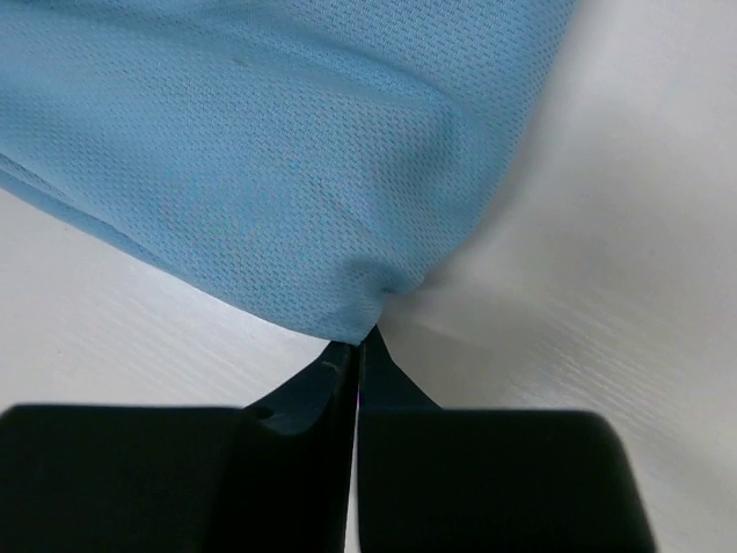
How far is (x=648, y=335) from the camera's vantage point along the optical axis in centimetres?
13.6

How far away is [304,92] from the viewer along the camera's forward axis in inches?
4.93

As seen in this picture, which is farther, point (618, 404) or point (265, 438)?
point (618, 404)

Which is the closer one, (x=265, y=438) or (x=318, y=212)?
(x=265, y=438)

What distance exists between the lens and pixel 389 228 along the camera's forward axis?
124 millimetres

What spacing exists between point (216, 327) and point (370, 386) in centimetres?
8.8

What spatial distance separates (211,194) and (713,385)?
16.4 centimetres

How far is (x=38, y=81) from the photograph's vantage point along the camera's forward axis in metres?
0.139

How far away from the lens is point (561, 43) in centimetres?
11.9

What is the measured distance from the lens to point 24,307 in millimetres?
172

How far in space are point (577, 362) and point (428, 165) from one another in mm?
79

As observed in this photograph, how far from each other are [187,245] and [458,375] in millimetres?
95

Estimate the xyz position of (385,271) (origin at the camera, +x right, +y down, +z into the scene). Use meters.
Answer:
(0.005, -0.001, 0.129)

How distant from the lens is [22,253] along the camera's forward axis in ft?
0.543

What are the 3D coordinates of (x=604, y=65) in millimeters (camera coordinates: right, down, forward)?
(63, -57, 119)

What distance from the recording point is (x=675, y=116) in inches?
4.72

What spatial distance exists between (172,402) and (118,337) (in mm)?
31

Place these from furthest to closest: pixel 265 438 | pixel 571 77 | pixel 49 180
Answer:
1. pixel 49 180
2. pixel 571 77
3. pixel 265 438

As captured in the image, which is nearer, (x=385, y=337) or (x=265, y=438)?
(x=265, y=438)

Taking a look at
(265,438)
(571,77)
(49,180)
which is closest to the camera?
(265,438)

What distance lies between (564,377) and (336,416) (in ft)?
0.314

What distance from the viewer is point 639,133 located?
12.2 centimetres

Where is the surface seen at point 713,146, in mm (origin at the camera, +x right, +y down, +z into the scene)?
(94, -35, 120)
